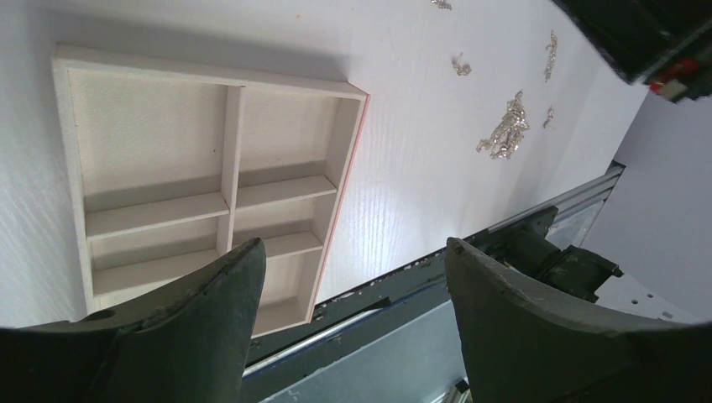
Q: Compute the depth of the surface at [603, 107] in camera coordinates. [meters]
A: Looks like 0.503 meters.
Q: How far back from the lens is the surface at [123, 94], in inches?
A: Close to 7.4 inches.
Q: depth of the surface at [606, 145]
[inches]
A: The depth is 23.0 inches.
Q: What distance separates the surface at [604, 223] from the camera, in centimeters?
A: Roughly 74.2 centimeters from the viewpoint.
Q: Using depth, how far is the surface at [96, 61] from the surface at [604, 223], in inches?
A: Estimated: 34.0 inches.
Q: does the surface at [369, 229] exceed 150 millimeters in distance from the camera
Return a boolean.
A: true
